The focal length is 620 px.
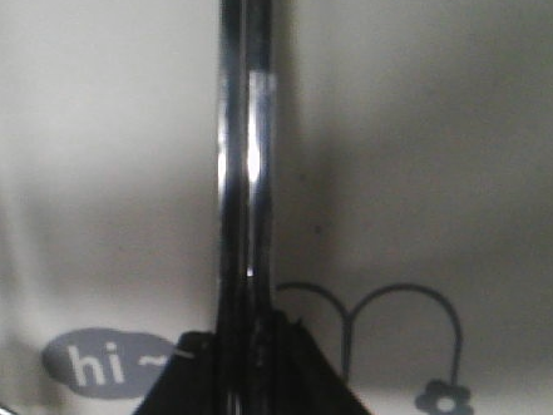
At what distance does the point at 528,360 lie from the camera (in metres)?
0.132

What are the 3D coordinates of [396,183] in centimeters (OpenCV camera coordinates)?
(2.3, -0.5, 12.0)

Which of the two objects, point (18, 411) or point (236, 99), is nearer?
point (236, 99)

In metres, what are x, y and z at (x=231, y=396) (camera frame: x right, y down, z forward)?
(-0.009, 0.037, 0.119)

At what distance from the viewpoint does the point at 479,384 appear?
0.134m

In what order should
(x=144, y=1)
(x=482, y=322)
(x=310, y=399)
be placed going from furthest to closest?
(x=482, y=322)
(x=144, y=1)
(x=310, y=399)

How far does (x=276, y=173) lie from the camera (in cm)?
11.9

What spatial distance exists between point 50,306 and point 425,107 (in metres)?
0.087

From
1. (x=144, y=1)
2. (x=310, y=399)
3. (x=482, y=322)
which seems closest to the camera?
(x=310, y=399)

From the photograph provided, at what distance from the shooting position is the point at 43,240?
0.410 ft

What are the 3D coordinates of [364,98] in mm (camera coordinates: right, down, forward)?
(16, -20, 114)

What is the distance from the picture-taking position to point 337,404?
8.6cm

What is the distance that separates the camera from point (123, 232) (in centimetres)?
12.4

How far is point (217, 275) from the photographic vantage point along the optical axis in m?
0.123

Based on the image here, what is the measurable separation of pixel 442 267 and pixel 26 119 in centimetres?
8.6

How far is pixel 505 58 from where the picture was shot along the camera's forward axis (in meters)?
0.112

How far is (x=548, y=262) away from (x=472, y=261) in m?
0.014

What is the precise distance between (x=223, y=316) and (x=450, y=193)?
0.050 metres

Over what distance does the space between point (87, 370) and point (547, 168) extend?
103mm

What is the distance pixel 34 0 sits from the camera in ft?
0.358

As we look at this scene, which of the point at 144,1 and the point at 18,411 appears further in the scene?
the point at 18,411
